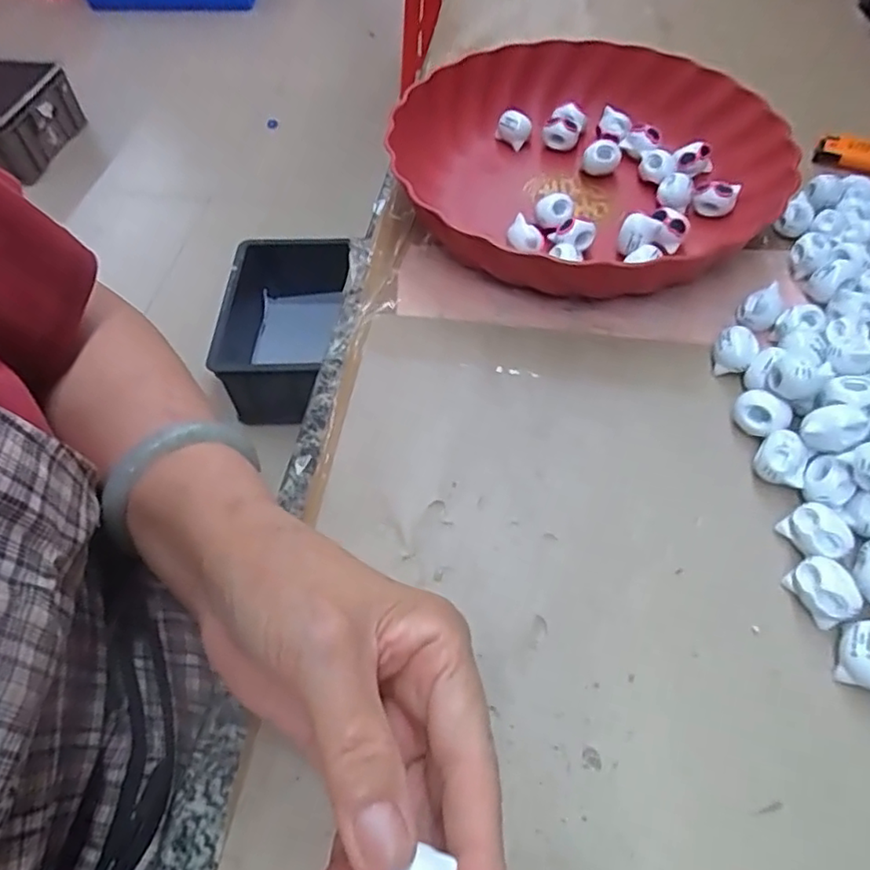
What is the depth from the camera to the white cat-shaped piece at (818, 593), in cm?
25.2
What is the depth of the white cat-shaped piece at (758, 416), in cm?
30.3
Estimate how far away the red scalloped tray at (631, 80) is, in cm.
39.6
